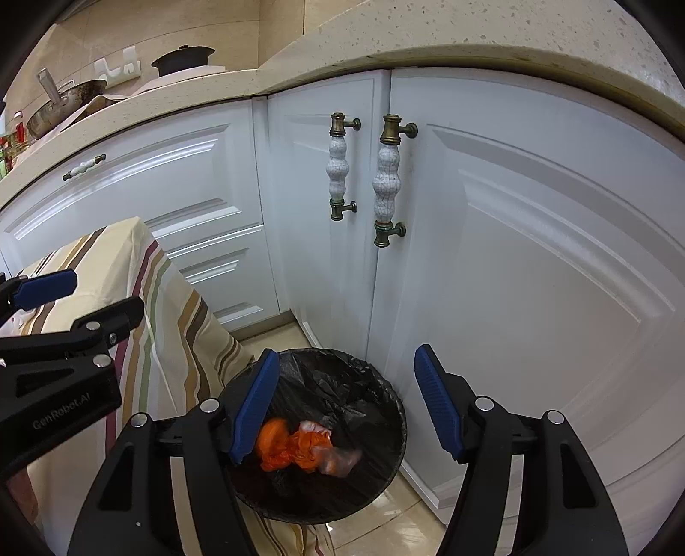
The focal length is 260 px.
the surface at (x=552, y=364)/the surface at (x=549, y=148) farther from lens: The surface at (x=552, y=364)
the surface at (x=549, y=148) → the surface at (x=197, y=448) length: 0.20 metres
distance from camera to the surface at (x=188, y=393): 0.28 metres
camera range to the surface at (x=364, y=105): 0.21 metres
